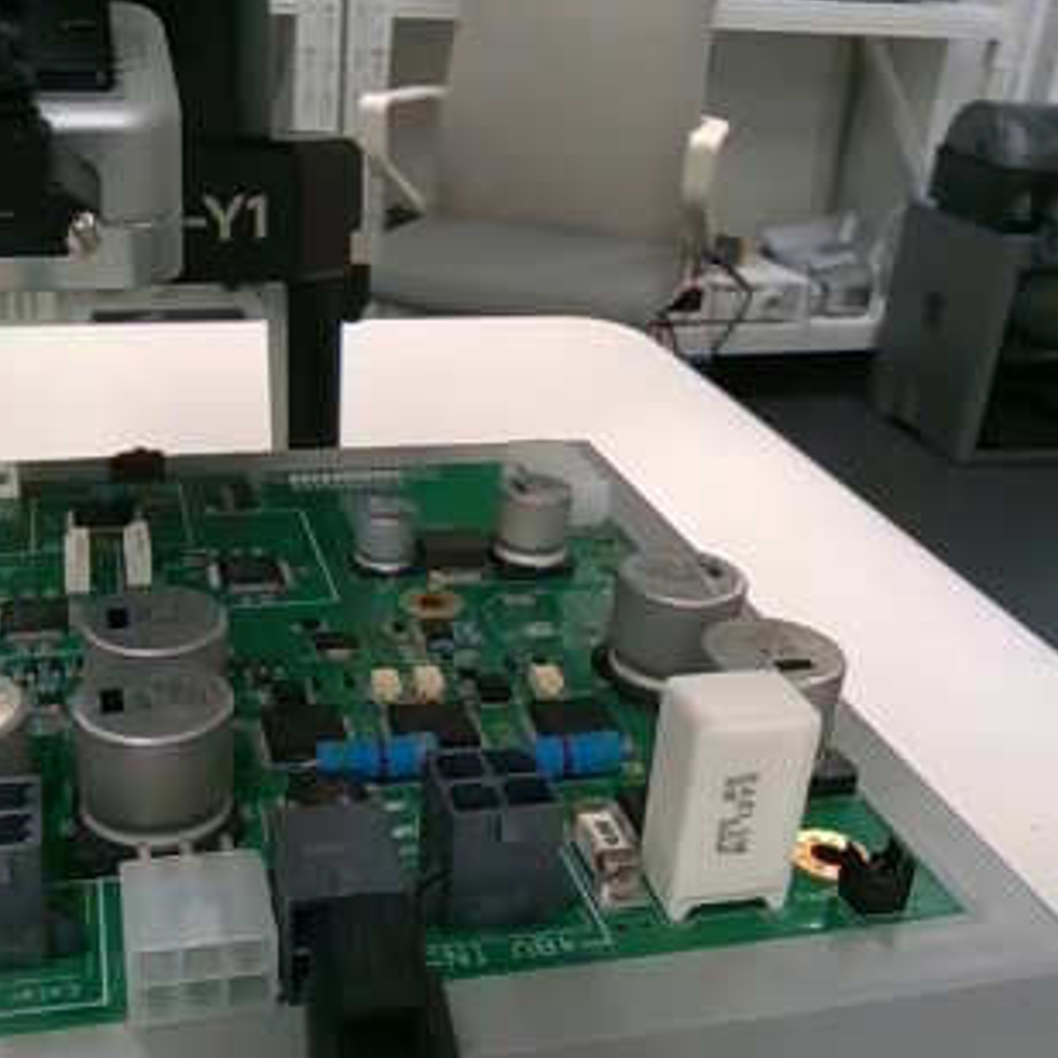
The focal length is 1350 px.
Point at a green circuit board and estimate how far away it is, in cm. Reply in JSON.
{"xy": [324, 630], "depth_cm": 20.3}
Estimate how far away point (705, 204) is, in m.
2.030
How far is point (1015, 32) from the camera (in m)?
2.654
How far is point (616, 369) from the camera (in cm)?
80.8
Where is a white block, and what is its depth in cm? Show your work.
Pixel: (733, 774)
Endpoints: (716, 900), (747, 675)
Size in pixels = sqrt((747 - 716)^2 + (900 - 675)^2) = 227 px
Physical size: about 2.4 cm
Depth = focal length * physical size / size in pixels = 1350 * 2.4 / 227 = 14.3 cm
